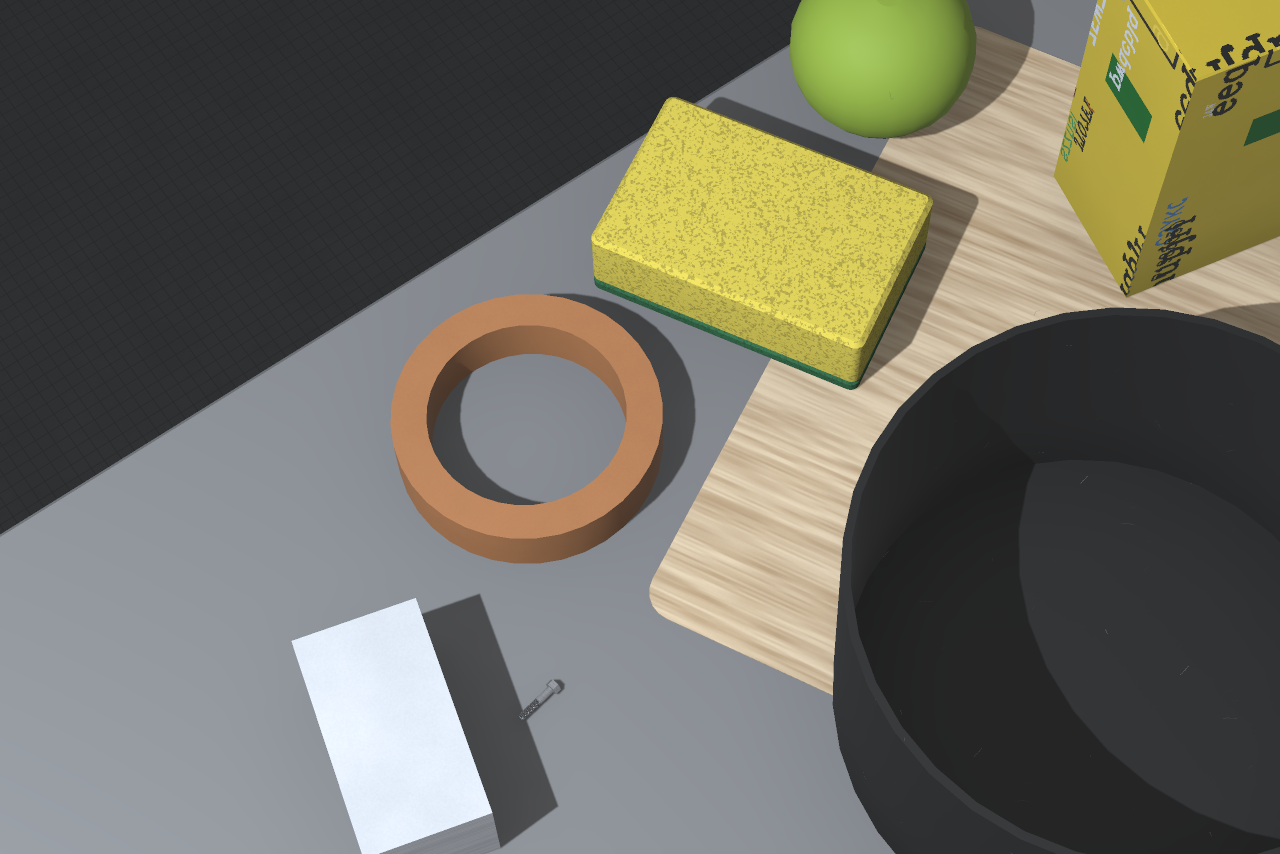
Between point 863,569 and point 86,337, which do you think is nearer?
point 863,569

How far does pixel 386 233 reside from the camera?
6.594ft

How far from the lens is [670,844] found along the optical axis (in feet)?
2.984

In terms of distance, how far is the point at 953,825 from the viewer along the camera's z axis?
82.1 cm

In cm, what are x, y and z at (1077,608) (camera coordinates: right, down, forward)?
(16.3, 6.7, 94.1)

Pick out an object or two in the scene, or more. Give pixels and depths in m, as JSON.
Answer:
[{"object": "sponge", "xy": [761, 242], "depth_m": 0.973}, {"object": "block", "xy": [395, 736], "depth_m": 0.884}]

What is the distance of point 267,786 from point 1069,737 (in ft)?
0.958

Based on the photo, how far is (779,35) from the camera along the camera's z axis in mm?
2086

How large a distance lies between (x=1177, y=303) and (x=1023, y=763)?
0.205 m

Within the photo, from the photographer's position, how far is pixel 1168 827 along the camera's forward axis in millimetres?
904

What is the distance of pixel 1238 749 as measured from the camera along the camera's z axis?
0.917m

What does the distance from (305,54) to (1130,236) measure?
1.228m

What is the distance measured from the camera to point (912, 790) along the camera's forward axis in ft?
2.724

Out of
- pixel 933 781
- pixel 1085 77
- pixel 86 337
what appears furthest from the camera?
pixel 86 337

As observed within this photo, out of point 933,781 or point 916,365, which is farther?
point 916,365

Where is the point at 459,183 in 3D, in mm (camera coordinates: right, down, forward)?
(-145, -195, 2029)

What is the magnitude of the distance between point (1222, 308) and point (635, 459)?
244 mm

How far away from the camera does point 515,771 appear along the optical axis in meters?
0.922
